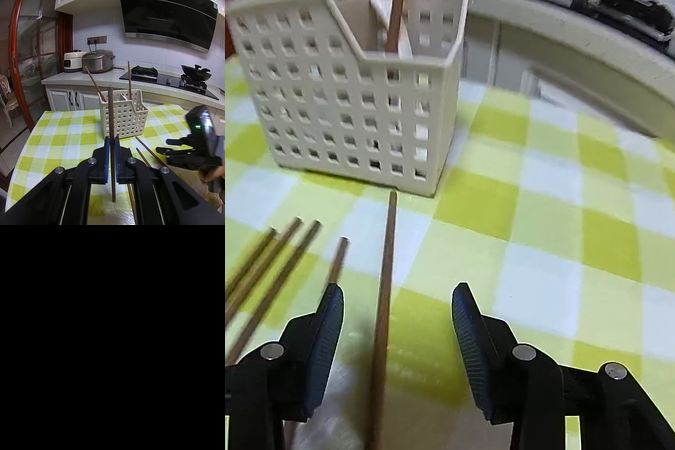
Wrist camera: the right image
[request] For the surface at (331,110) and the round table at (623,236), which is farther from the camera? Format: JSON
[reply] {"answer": "round table at (623,236)"}
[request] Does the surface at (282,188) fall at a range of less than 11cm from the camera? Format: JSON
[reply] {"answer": false}
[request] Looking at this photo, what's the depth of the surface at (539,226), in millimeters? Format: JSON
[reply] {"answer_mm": 229}
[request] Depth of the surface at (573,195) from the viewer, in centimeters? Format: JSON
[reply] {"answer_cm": 25.5}
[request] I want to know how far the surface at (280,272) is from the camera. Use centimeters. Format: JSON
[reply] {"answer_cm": 17.8}
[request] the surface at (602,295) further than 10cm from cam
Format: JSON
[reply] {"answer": true}
